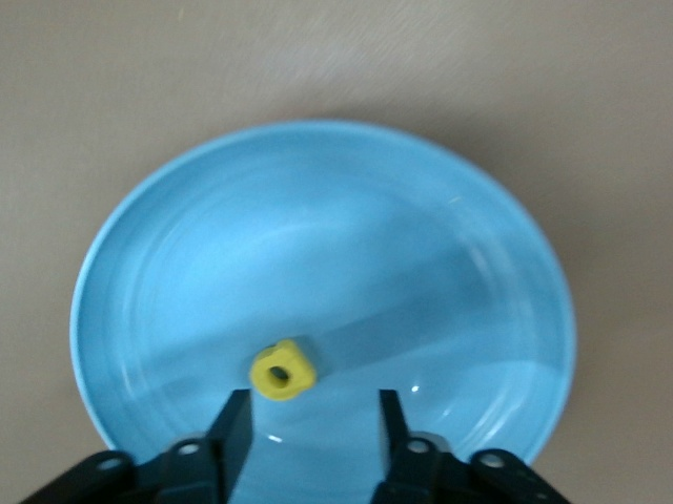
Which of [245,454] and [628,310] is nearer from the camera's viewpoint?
[245,454]

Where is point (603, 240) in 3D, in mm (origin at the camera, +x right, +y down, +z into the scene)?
(108, -6, 166)

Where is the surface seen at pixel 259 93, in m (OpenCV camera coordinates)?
(-0.030, -0.060, 0.149)

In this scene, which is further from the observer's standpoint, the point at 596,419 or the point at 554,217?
the point at 596,419

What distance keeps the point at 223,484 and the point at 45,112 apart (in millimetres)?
148

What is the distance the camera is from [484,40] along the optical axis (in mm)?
142

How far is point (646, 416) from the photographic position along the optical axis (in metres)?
0.194

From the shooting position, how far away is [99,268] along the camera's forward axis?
150mm

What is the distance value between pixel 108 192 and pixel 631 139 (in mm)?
204

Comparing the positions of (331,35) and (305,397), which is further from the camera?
(305,397)

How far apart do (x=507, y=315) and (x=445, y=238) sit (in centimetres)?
4.1

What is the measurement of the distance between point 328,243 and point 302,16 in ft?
0.266

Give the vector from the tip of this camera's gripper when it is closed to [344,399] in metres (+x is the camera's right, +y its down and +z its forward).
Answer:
(0.012, 0.002, 0.018)

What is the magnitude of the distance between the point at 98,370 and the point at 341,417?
0.105m

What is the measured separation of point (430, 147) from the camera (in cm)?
13.2

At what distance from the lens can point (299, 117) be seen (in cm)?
15.1

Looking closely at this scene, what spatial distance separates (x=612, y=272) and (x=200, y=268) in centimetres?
17.1

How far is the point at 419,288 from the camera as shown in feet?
0.541

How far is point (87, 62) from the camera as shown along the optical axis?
0.146 meters

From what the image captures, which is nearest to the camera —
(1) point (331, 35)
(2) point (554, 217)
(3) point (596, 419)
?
(1) point (331, 35)

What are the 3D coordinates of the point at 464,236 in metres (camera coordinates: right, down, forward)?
(0.047, -0.007, 0.153)

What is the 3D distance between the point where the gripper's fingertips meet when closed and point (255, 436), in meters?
0.045

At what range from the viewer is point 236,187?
5.85 inches

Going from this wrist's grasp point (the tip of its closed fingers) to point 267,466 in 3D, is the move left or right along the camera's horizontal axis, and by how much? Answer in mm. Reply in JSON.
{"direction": "left", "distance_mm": 24}

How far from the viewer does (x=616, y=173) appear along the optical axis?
0.514 feet

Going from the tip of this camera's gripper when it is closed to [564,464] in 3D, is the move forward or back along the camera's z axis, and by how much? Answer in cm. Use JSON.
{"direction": "forward", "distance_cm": 4.1}

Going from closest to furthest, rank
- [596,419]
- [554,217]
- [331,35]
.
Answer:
[331,35] < [554,217] < [596,419]
